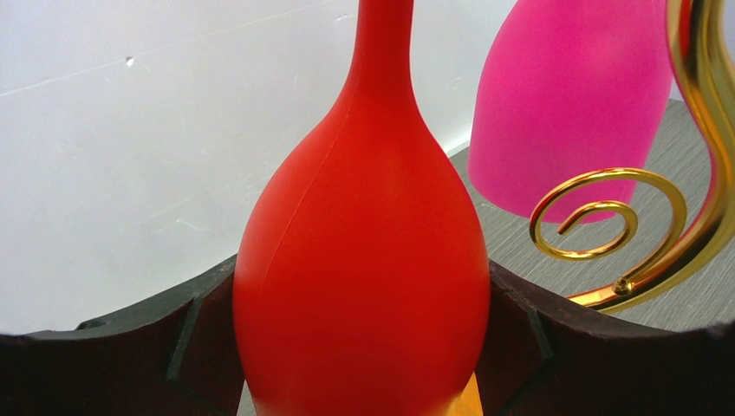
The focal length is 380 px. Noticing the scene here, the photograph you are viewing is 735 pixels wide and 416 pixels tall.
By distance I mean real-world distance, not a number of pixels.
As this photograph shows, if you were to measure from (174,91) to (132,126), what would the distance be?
45mm

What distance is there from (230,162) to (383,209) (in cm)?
32.9

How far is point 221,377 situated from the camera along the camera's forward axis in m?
0.102

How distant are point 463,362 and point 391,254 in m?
0.035

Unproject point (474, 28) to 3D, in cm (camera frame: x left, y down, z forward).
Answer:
(-14.2, -24.1, 49.2)

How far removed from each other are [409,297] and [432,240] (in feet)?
0.042

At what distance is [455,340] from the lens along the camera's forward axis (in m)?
0.085

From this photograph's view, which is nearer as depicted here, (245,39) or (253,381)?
(253,381)

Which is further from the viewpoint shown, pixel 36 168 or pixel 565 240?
pixel 565 240

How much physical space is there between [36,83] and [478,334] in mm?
328

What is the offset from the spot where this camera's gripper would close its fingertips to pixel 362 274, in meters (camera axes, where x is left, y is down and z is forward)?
(-0.002, -0.005, -0.074)

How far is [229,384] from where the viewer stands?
0.354ft

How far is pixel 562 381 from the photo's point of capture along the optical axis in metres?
0.069

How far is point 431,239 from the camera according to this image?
0.260 feet

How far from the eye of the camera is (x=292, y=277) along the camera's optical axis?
0.254 feet

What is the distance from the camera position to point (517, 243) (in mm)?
404

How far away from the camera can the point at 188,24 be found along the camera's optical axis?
0.296 metres

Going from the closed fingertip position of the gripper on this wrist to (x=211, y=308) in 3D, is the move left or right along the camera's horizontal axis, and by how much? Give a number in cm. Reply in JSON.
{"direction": "left", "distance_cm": 3.7}

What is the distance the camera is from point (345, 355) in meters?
0.078

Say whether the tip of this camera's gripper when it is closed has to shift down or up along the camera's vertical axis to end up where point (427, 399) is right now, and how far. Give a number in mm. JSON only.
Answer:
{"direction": "down", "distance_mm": 25}

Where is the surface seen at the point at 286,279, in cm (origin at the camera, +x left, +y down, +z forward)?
(1.7, 1.4, 7.8)

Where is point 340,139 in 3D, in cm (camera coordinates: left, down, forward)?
(0.6, -1.5, 7.8)

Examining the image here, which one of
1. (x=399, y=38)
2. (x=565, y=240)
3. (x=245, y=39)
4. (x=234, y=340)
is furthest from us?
(x=565, y=240)

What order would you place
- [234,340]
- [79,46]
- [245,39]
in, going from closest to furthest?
[234,340] → [79,46] → [245,39]

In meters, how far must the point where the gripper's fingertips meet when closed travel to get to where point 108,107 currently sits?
0.261

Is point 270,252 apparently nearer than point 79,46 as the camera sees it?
Yes
